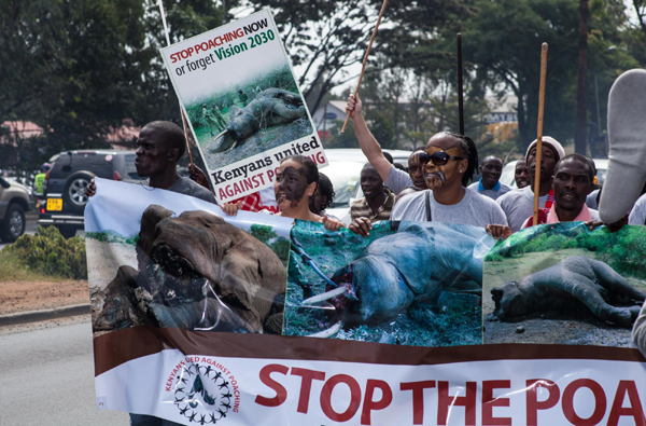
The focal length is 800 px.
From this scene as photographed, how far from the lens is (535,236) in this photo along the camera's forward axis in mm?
3641

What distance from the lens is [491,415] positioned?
3521 millimetres

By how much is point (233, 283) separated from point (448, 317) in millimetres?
1083

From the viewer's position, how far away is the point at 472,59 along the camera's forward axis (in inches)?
1790

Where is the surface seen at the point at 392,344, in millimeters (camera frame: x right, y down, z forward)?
(327, 618, 3754)

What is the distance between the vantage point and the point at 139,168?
164 inches

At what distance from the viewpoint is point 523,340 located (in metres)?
3.62

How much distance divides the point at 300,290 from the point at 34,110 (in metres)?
19.3

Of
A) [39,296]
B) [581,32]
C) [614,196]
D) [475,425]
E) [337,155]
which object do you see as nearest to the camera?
[614,196]

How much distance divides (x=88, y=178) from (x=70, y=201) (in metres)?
0.53

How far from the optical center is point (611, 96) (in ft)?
9.75

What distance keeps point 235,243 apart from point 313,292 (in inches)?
19.3

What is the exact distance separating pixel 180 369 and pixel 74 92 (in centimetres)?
1888

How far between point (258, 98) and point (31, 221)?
20.3 metres

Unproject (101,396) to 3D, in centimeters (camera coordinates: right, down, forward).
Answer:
(-109, 90, 394)

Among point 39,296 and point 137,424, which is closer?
point 137,424

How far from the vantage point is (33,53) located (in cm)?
1995

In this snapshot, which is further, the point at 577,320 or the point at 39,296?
the point at 39,296

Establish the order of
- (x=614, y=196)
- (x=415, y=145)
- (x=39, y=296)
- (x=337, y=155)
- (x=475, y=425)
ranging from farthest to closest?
(x=415, y=145)
(x=337, y=155)
(x=39, y=296)
(x=475, y=425)
(x=614, y=196)

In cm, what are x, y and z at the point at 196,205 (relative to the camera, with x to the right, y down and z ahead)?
(-65, -4, 411)

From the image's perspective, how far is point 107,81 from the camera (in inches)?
864

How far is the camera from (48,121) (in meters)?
22.0
